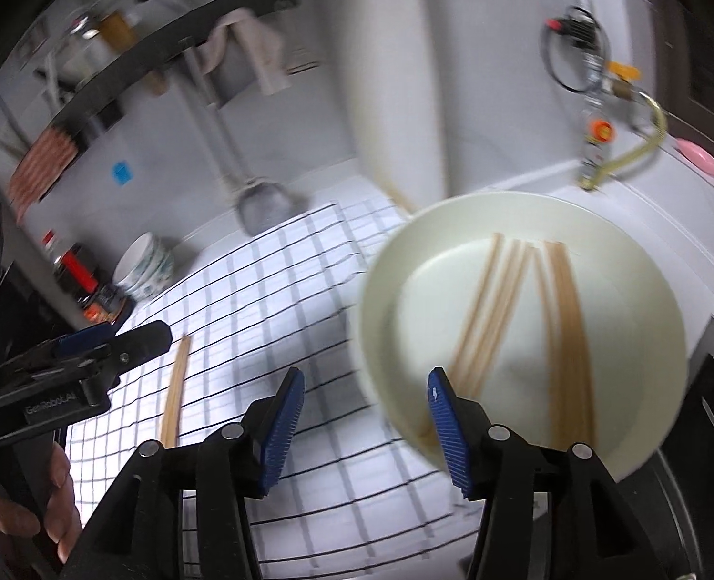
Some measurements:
I need the actual distance from the spot at pixel <367, 131> to the basin chopsticks at <567, 336>, not the on-screen one.
a: 392 millimeters b: 105 millimeters c: 55 millimeters d: 203 millimeters
a: 392 millimeters
Find the real distance, not the image one, between the spot at pixel <167, 397> and the spot at pixel <357, 528>.
a: 964 millimeters b: 529 millimeters c: 291 millimeters
c: 291 millimeters
Measure how much further back the basin chopsticks at <567, 336> is relative to the spot at pixel <357, 528>.
a: 36 millimeters b: 65 millimeters
a: 36 millimeters
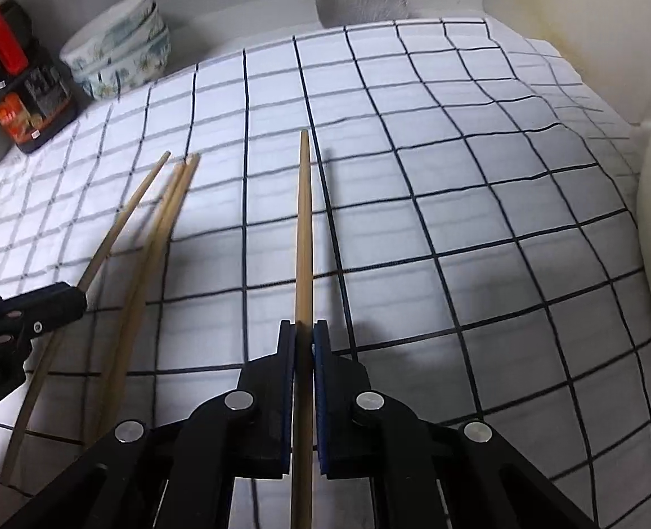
I need the actual distance from the spot at pixel <266, 9> to the spot at pixel <103, 205>, not the on-screen one.
a: 481 millimeters b: 301 millimeters
b: 301 millimeters
Find the real distance, not the image one, between the spot at pixel <456, 77> and the spot at pixel <503, 170>.
a: 114 millimeters b: 58 millimeters c: 29 millimeters
a: 114 millimeters
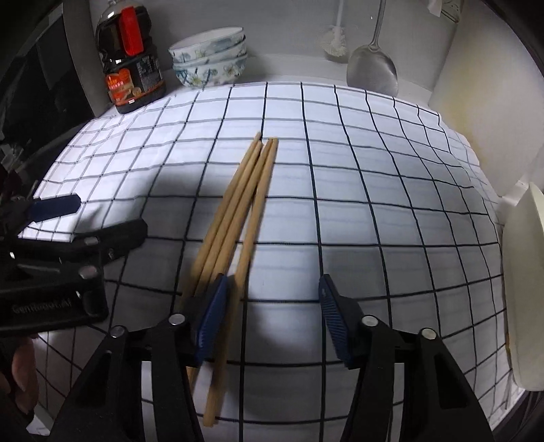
I need the actual distance from the chopsticks at <238, 211> to the spot at pixel <152, 193>, not the on-screen one.
a: 41 millimeters b: 84 millimeters
b: 84 millimeters
Find the real distance, not the image one, between the spot at pixel <198, 188> and the spot at pixel <154, 185>.
a: 15 millimeters b: 82 millimeters c: 26 millimeters d: 46 millimeters
d: 46 millimeters
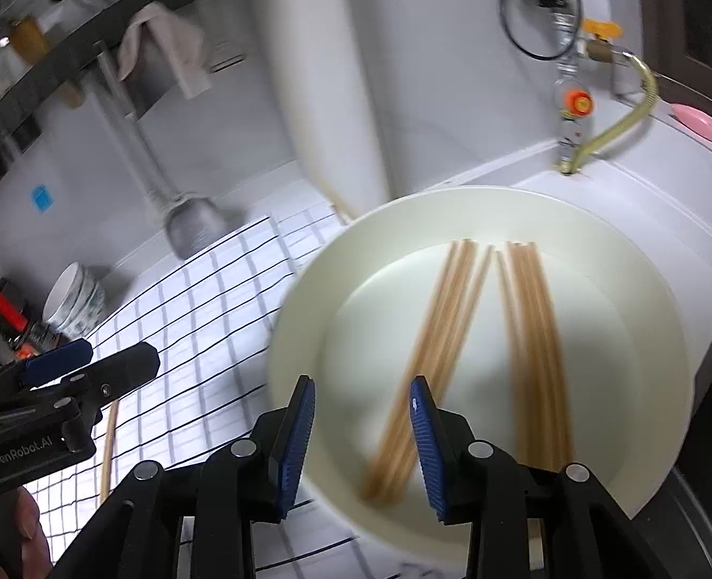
I need the actual distance from the spot at pixel <443, 323> to the white checked cloth at <211, 322>, not the on-screen one.
a: 557 millimeters b: 261 millimeters
b: 261 millimeters
Find the real distance, not the image one, between the cream round basin at <296, 322> and the spot at pixel <482, 450>.
a: 298 millimeters b: 184 millimeters
b: 184 millimeters
